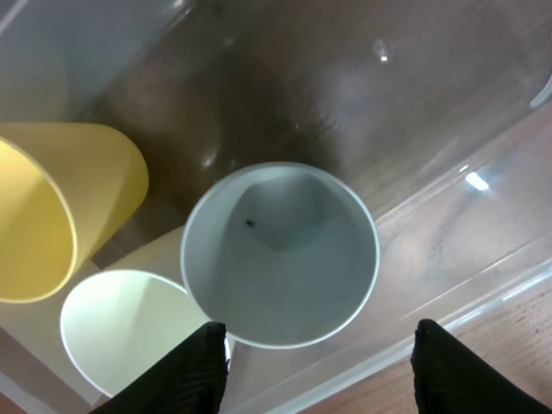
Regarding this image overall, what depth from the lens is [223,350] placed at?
0.097 metres

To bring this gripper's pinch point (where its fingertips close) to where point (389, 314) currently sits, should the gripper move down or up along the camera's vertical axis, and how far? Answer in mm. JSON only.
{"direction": "down", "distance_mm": 39}

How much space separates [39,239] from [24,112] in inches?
3.84

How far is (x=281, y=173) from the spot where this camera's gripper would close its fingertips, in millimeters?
133

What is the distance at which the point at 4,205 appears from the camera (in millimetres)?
180

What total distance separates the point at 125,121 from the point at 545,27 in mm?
235

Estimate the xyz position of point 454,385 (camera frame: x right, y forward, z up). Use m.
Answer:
(0.032, 0.064, -0.032)

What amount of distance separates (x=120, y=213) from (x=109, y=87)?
0.255 ft

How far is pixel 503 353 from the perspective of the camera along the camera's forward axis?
244 mm

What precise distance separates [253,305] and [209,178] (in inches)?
3.51

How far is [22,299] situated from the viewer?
0.164 m

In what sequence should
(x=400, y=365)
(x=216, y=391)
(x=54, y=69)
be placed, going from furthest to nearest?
(x=400, y=365) > (x=54, y=69) > (x=216, y=391)

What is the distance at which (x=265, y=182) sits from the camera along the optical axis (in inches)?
8.69

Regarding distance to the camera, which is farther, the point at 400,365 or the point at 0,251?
the point at 400,365

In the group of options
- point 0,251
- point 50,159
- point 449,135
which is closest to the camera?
point 50,159

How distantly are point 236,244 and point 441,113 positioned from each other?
5.29 inches

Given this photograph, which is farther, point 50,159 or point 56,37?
point 56,37

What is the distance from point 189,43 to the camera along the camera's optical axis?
0.682ft

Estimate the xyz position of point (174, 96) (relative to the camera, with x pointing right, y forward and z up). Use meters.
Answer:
(-0.057, 0.219, 0.063)

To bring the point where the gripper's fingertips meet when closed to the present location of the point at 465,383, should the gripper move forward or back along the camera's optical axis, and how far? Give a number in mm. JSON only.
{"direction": "back", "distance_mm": 34}

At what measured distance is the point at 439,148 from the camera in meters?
0.205

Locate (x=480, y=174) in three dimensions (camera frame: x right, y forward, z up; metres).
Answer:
(0.118, 0.206, 0.019)

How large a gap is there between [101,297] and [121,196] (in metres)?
0.051

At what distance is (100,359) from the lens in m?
0.176

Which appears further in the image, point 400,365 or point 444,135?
point 400,365

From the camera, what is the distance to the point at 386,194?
0.718 feet

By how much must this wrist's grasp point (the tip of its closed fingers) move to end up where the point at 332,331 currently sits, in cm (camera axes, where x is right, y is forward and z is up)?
(1.5, 5.4, -1.7)
